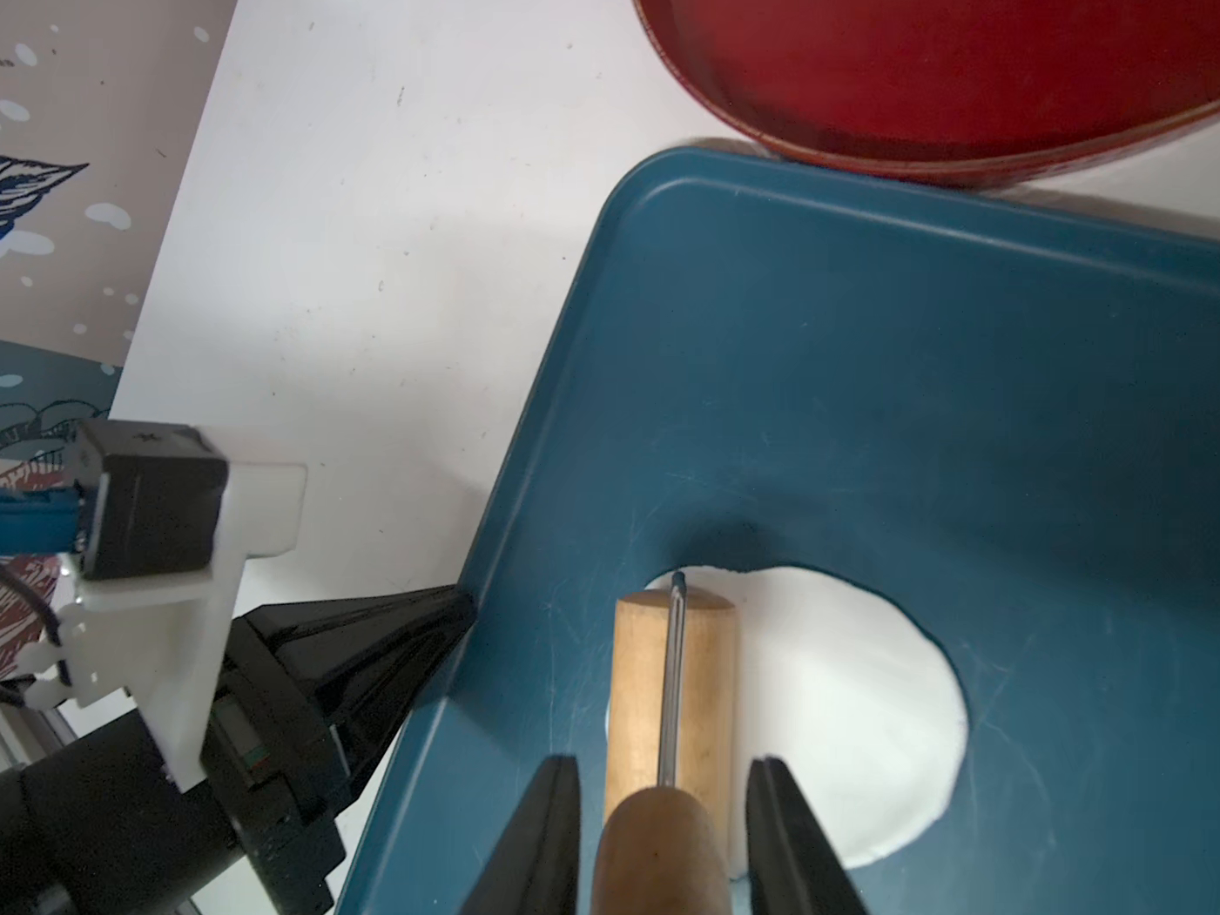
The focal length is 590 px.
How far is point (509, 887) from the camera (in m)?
0.066
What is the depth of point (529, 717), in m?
0.243
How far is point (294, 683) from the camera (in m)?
0.194
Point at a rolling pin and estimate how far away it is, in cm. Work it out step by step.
Location: (680, 726)
Endpoints: (606, 777), (730, 777)
Span in pixels = 730 − 606 = 124 px
Actual span ≈ 3.6 cm
Distance from the camera = focal length × actual span ÷ span in pixels = 590 × 3.6 ÷ 124 = 17.1 cm
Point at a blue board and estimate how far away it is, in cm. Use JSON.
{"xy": [1144, 450], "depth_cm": 16.5}
